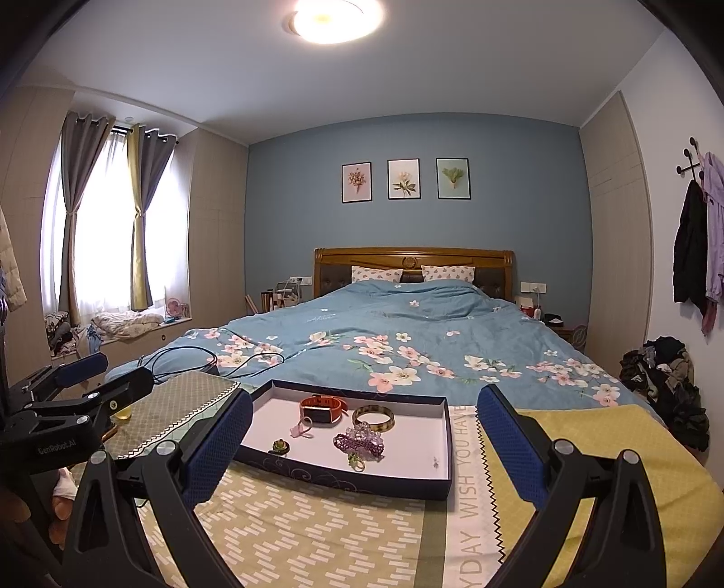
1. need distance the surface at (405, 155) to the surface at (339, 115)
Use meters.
0.798 m.
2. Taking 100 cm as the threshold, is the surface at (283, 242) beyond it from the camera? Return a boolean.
True
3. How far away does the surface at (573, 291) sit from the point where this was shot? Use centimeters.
202.9 cm.
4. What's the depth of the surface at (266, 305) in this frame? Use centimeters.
261.7 cm.
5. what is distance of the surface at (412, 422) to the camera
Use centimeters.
39.0 cm.
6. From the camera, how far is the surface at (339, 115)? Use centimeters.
223.3 cm.
